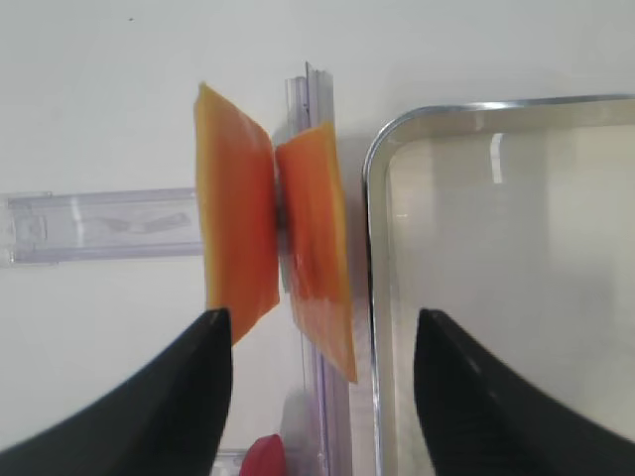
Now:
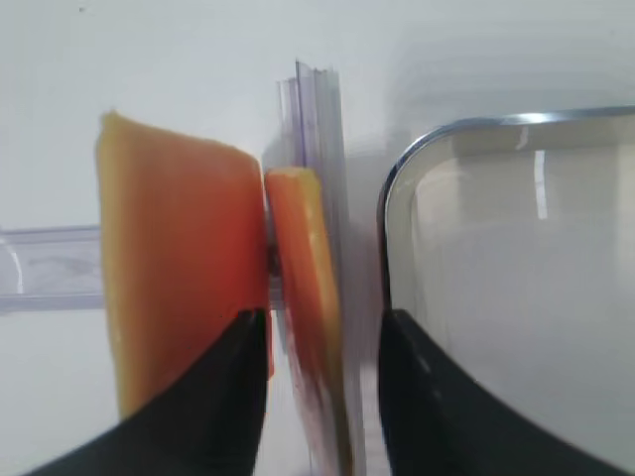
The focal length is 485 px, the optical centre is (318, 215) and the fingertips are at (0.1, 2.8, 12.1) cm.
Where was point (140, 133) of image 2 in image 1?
[219, 101]
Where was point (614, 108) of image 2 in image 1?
[554, 99]
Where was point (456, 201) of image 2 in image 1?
[424, 171]
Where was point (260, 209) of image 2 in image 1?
[272, 177]
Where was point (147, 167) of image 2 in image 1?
[222, 128]
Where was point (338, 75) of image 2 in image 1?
[332, 77]
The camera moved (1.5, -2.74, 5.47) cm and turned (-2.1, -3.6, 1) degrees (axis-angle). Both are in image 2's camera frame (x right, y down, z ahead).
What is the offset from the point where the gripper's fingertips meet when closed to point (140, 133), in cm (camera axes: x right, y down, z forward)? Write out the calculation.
Match in image 1: (219, 101)
Lens distortion: small
Corrected for the turn = (219, 101) rotated by (2.1, 3.6, -1) degrees = (248, 85)
Shift in x = 248 − 140 = 108 px
Pixels from centre = 248 − 318 = -70 px
Depth = (focal length × move right − pixels from centre × move ahead) / shift = (485 × 1.5 − (-70) × 5.47) / 108 = (727.5 − (-382.9)) / 108 = 1110.4 / 108 = 10.3 cm
Right of the camera = (x − centre x) × depth / focal length = (140 − 318) × 10.3 / 485 = -3.8 cm
Down from the camera = (y − centre y) × depth / focal length = (133 − 215) × 10.3 / 485 = -1.7 cm
Offset = (right, down, depth) − fingertips = (-3.8, -1.7, 10.3) − (0.1, 2.8, 12.1) = (-3.9, -4.5, -1.8) cm
If I closed now, would that point be between the fingertips? no
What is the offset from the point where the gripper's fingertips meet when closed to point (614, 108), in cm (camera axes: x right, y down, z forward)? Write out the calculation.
Match in image 1: (554, 99)
Lens distortion: small
Corrected for the turn = (554, 99) rotated by (2.1, 3.6, -1) degrees = (593, 71)
Shift in y = 71 − 108 = -37 px
Pixels from centre = 71 − 215 = -144 px
Depth = (focal length × move down − pixels from centre × move ahead) / shift = (485 × (-2.74) − (-144) × 5.47) / (-37) = (-1328.9 − (-787.68)) / (-37) = -541.22 / (-37) = 14.6 cm
Right of the camera = (x − centre x) × depth / focal length = (614 − 318) × 14.6 / 485 = 8.9 cm
Down from the camera = (y − centre y) × depth / focal length = (108 − 215) × 14.6 / 485 = -3.2 cm
Offset = (right, down, depth) − fingertips = (8.9, -3.2, 14.6) − (0.1, 2.8, 12.1) = (8.8, -6.0, 2.5) cm
If I closed now, would that point be between the fingertips? no
